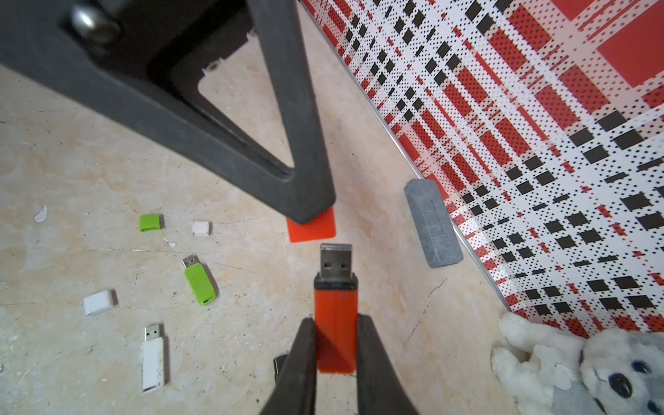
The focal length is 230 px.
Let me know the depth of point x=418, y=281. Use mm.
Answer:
406 mm
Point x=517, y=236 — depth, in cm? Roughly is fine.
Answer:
47 cm
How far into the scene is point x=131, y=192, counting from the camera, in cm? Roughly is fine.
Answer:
28 cm
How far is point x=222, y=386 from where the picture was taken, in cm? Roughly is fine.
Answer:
24 cm
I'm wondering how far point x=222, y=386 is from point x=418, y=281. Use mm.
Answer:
315 mm
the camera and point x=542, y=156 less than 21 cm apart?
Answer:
no
